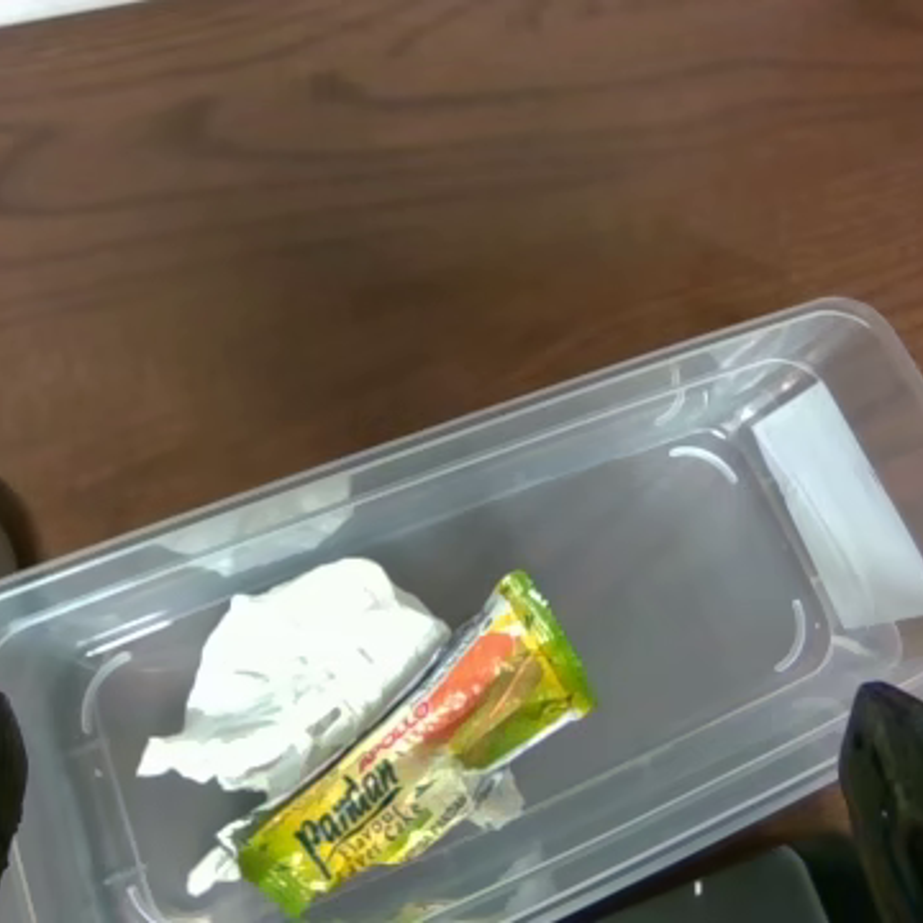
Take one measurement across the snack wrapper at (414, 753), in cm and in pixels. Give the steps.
Real size: about 4.2 cm
Opposite edges: (382, 722), (470, 808)
Size in pixels = sqrt((470 - 382)^2 + (808 - 722)^2) = 123 px
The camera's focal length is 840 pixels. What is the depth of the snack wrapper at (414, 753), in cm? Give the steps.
Depth = focal length * real size / size in pixels = 840 * 4.2 / 123 = 28.7 cm
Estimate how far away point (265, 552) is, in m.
0.301
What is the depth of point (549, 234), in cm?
38.9
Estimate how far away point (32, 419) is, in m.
0.338
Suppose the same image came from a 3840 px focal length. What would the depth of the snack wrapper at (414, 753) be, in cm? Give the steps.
Depth = focal length * real size / size in pixels = 3840 * 4.2 / 123 = 131.1 cm
